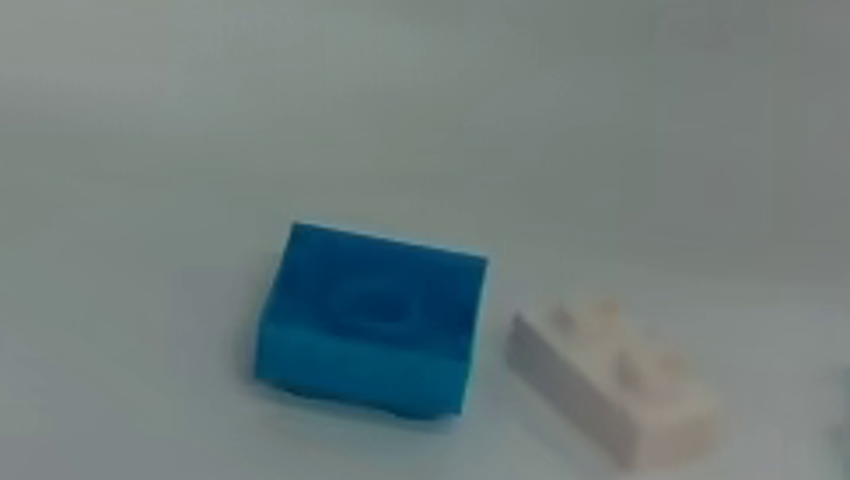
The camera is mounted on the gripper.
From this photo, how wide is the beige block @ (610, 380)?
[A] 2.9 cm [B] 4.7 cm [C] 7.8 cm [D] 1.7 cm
D

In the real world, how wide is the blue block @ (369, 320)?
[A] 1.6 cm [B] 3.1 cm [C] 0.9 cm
B

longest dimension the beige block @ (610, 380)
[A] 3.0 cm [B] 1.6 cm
A

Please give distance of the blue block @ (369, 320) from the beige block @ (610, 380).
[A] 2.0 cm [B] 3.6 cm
B

